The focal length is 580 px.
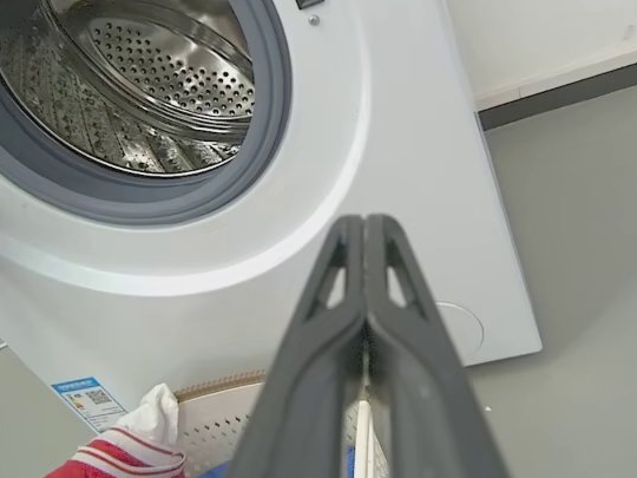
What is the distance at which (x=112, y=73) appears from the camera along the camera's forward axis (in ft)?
3.033

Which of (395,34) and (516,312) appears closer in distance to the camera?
(395,34)

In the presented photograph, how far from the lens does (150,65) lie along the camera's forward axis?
0.907 meters

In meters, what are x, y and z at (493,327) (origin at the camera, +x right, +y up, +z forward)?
(0.191, -0.096, 0.634)

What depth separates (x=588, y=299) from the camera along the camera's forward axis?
0.718 m

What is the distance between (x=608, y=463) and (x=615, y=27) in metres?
0.756

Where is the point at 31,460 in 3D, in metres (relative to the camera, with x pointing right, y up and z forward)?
(-0.437, -0.336, 0.928)

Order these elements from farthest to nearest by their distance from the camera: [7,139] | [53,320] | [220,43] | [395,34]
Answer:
[220,43]
[53,320]
[7,139]
[395,34]

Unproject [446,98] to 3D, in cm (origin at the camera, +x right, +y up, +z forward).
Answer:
(10.6, 11.8, 47.3)

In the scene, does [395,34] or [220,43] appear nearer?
[395,34]

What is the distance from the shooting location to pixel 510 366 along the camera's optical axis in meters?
0.690

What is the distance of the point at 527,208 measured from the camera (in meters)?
0.896

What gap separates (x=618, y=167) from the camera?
34.52 inches

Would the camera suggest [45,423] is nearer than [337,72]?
No

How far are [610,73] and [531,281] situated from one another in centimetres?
49.6

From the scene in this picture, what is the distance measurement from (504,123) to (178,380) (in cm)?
76.6

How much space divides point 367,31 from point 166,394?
0.436 meters

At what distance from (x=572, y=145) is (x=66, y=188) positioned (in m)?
0.790

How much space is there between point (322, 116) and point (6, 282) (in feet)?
1.360

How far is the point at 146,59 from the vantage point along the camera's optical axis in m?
0.900

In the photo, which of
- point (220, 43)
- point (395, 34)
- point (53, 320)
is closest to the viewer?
point (395, 34)

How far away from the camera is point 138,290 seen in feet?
2.162

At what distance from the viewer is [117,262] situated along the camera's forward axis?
656mm
